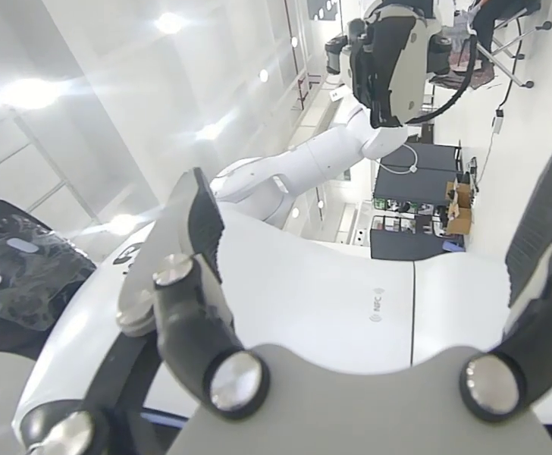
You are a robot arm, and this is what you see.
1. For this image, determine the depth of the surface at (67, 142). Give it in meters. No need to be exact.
4.8 m
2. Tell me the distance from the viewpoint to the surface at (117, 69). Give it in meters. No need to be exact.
4.8 m
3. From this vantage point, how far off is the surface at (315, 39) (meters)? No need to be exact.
7.0 m
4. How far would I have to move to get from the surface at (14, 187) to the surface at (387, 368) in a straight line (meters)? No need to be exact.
5.1 m
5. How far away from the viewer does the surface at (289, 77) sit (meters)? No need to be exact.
7.2 m
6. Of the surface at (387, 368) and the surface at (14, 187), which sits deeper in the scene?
The surface at (14, 187)
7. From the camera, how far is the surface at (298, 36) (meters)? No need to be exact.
6.9 m
